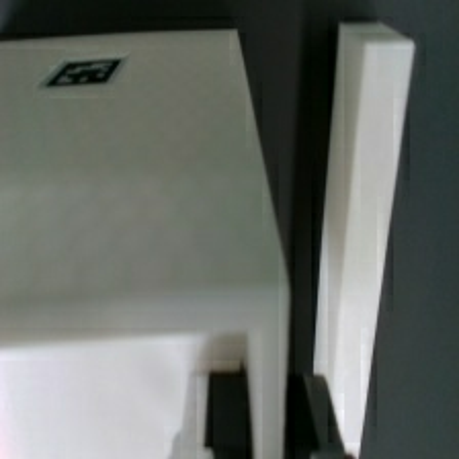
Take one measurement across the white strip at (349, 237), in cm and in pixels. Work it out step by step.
True span ≈ 3.4 cm
Opposite edges: (323, 235), (387, 241)
Span in the image = √((387 - 323)² + (241 - 235)²) = 64 px
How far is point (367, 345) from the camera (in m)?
0.17
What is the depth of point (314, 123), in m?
0.17
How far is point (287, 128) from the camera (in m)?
0.17
